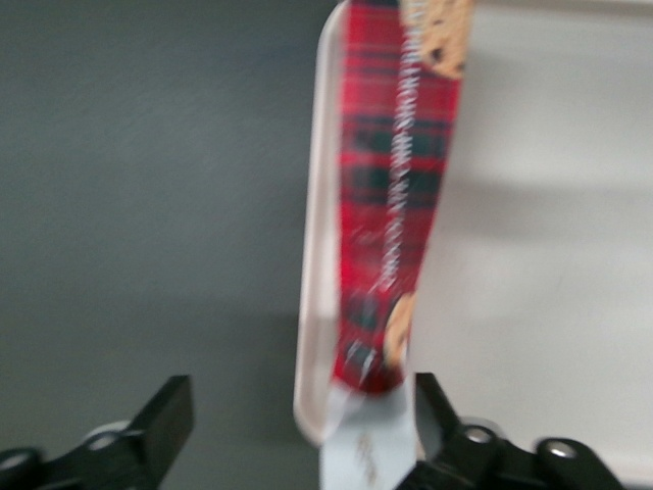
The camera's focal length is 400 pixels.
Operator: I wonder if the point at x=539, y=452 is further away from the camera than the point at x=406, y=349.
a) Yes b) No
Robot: b) No
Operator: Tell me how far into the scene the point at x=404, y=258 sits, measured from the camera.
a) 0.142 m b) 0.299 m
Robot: a) 0.142 m
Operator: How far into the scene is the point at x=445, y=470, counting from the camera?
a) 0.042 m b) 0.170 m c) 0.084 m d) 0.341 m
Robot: c) 0.084 m
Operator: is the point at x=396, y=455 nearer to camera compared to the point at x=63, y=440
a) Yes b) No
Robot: a) Yes
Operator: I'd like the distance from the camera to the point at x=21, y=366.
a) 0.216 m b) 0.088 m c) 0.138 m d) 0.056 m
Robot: a) 0.216 m
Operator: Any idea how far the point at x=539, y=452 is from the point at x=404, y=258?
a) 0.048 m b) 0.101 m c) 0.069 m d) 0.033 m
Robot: c) 0.069 m
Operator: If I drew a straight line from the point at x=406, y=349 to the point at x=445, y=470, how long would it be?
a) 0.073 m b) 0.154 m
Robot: a) 0.073 m
